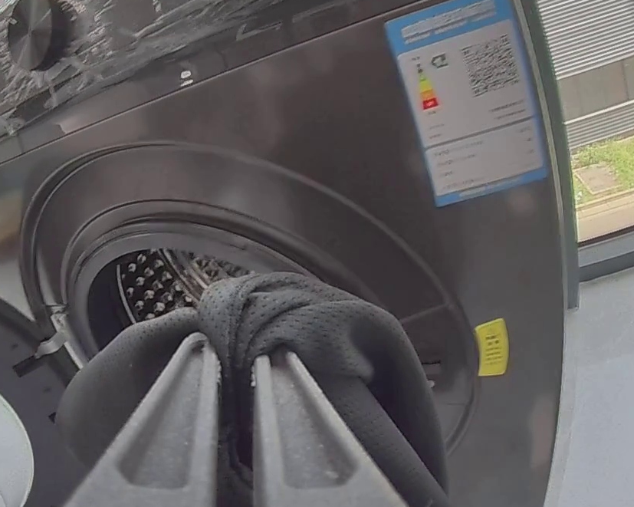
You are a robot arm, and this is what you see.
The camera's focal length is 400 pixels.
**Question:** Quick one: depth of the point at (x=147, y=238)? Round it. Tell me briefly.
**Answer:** I'd estimate 30 centimeters.

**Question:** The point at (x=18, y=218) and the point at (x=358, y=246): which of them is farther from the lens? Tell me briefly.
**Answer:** The more distant is the point at (x=18, y=218).

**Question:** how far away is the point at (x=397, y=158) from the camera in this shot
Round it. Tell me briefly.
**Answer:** About 23 centimeters from the camera.

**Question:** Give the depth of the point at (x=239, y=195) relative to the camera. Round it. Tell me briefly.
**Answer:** I'd estimate 27 centimeters.

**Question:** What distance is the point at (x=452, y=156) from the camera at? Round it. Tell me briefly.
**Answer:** About 22 centimeters.

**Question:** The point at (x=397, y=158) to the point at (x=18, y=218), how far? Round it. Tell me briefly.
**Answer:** Looks like 35 centimeters.

